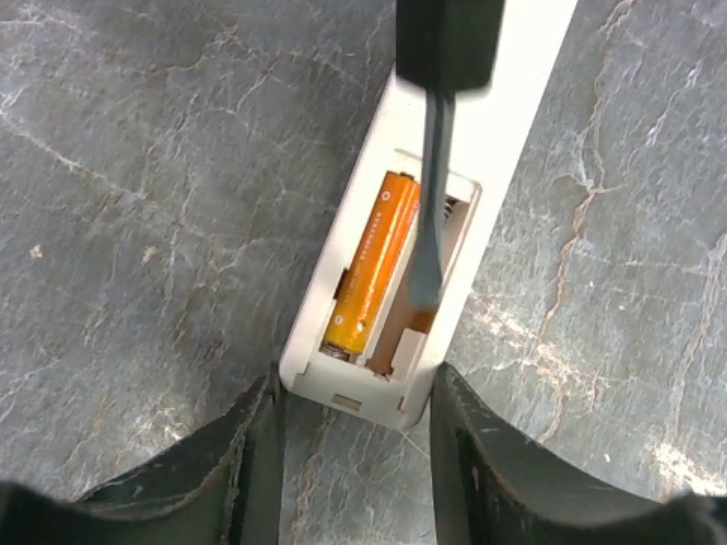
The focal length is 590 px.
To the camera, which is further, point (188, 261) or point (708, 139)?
point (708, 139)

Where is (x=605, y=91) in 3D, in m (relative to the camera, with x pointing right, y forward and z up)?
(0.069, 0.168, 0.051)

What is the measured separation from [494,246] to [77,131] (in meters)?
0.110

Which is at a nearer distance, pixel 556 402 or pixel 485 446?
pixel 485 446

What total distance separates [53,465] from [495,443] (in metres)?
0.111

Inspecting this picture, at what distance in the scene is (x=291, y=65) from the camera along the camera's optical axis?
0.506 feet

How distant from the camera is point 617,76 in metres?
0.169

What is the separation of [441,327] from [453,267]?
0.014m

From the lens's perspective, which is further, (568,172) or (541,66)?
(568,172)

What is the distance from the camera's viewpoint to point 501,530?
6.5 cm

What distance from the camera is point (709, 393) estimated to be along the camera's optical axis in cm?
17.2

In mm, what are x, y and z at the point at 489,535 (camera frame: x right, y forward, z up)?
(16, 72, -33)

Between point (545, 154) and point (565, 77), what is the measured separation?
0.022 m

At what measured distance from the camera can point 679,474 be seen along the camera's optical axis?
169 mm

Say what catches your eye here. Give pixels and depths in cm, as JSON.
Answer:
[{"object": "grey tabletop", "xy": [59, 170], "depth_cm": 14.4}, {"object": "orange battery", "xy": [375, 267], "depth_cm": 13.7}, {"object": "screwdriver", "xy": [443, 18], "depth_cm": 6.4}, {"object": "remote control", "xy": [494, 139], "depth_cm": 13.9}]

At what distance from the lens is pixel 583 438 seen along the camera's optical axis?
16.5cm

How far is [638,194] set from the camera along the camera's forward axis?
0.556 ft

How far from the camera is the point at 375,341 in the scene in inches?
5.53
